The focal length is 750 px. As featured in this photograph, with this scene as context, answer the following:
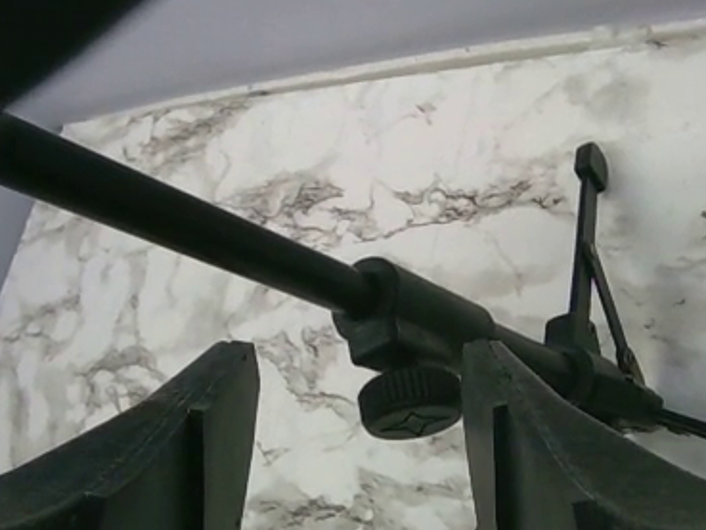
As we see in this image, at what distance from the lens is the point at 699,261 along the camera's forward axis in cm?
27.3

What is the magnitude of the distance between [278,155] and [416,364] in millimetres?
341

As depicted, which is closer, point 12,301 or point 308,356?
point 308,356

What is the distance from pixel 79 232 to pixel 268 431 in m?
0.326

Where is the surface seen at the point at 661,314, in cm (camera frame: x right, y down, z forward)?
(11.6, 1.9, 27.7)

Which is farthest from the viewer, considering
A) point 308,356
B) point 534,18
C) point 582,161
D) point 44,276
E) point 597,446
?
point 44,276

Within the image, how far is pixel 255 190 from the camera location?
0.488 meters

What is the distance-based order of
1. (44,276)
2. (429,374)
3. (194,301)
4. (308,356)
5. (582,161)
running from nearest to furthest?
(429,374) < (582,161) < (308,356) < (194,301) < (44,276)

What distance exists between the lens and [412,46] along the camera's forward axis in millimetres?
421

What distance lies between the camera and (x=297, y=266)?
5.64 inches

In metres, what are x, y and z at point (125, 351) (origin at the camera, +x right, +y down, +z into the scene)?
(-0.158, 0.060, 0.533)

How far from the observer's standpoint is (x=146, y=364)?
0.510m

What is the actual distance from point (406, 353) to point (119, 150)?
0.544 m

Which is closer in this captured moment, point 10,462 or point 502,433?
point 502,433

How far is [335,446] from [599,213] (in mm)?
168

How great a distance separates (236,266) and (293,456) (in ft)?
0.878

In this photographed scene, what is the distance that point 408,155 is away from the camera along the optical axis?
0.399 metres

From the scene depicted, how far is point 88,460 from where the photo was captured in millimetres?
88

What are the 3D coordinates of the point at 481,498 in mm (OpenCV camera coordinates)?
(21, 39, 124)

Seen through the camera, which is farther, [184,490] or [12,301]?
[12,301]

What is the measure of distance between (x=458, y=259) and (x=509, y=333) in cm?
16.5

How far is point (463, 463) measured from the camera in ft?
1.035

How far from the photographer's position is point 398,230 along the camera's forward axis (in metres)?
0.386
